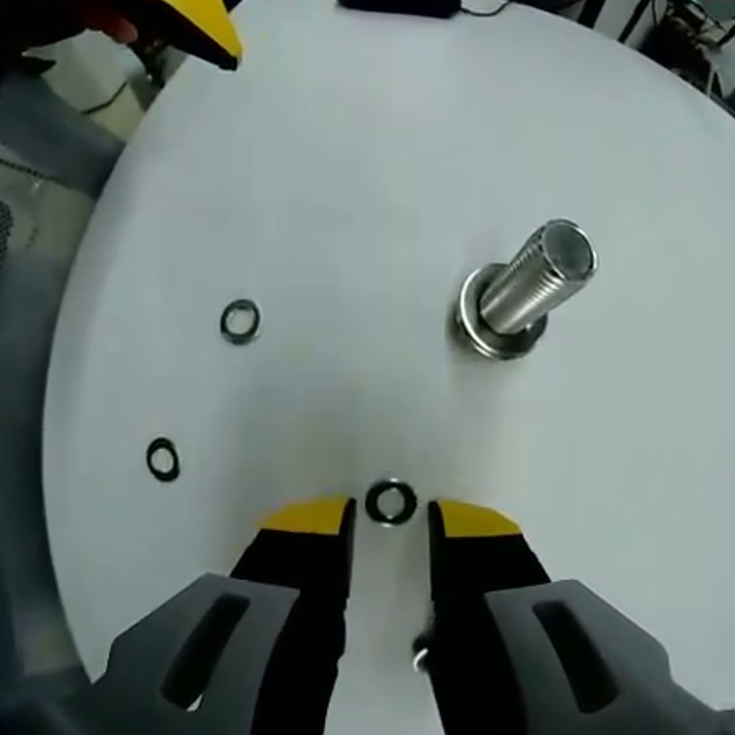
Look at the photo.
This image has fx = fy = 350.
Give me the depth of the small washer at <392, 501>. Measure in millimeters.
Looks like 123 millimeters.

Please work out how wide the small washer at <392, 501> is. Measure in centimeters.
I'd put it at 1.9 centimeters.

